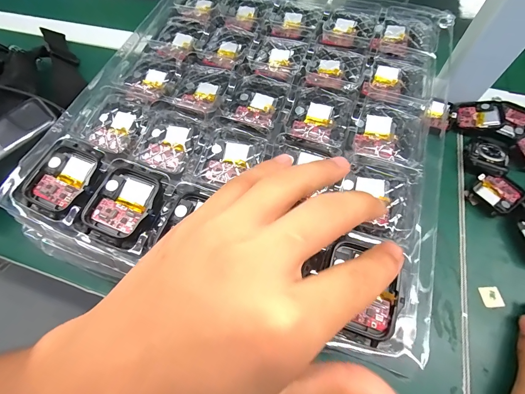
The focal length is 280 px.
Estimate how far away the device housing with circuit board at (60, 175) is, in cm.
19.0
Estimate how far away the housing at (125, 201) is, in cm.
18.1
